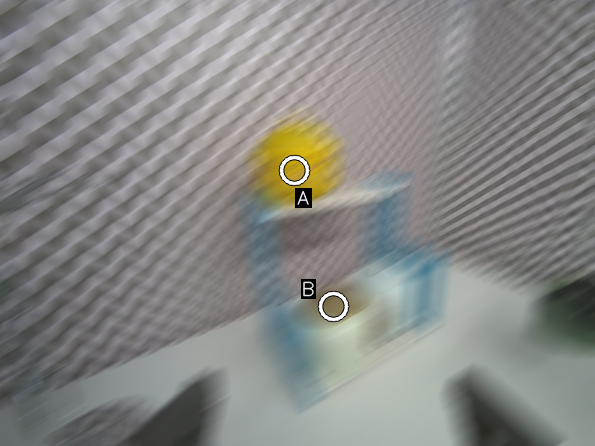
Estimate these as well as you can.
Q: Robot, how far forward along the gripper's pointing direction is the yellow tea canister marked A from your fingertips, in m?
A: The approach depth from the fingertips to the yellow tea canister marked A is about 0.314 meters.
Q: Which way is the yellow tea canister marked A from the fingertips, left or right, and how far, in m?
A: The lateral shift required before the jaws line up with the yellow tea canister marked A is 0.040 meters to the left.
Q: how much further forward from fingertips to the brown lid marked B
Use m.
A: For the fingertips to be even with the brown lid marked B, the arm must advance 0.266 meters.
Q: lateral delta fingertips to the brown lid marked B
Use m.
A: The arm's lateral step to align the jaws with the brown lid marked B is 0.020 meters to the right.
